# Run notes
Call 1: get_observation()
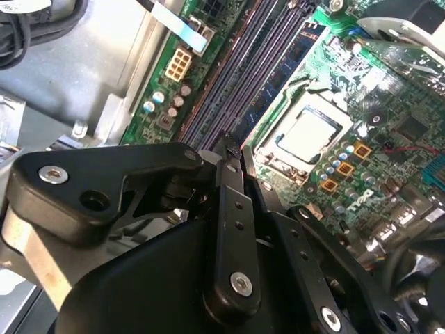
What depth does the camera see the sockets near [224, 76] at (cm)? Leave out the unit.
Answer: 17.9
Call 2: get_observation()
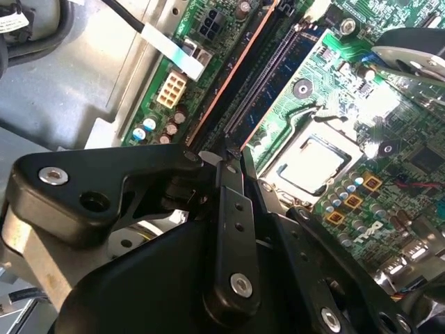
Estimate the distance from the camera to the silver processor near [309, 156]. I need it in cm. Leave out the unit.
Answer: 18.4
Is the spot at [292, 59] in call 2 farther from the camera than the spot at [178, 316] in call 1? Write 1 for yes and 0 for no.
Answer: 1
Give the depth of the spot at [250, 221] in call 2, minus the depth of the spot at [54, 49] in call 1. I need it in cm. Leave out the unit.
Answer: -10.4
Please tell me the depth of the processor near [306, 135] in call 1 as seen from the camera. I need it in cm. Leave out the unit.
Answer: 20.5
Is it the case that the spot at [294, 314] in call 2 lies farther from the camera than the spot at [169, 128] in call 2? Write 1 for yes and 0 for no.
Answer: 0
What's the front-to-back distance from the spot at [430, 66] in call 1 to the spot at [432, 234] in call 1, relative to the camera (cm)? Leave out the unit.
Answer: 6.1
